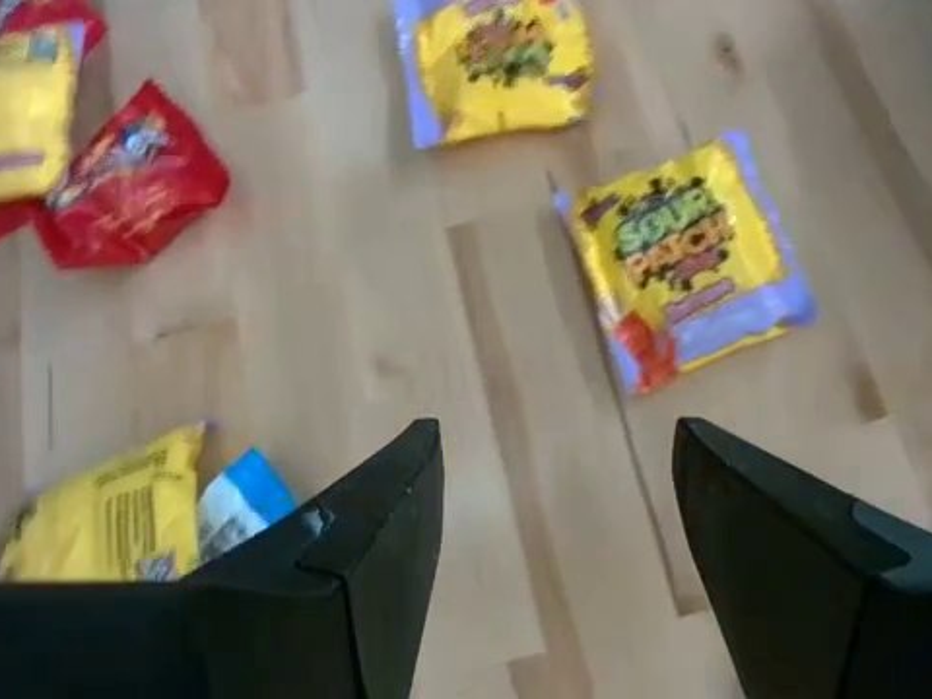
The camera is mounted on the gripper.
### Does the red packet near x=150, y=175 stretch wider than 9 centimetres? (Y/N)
N

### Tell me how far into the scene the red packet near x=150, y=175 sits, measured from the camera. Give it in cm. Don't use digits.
twenty-five centimetres

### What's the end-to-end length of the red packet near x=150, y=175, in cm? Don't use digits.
seven centimetres

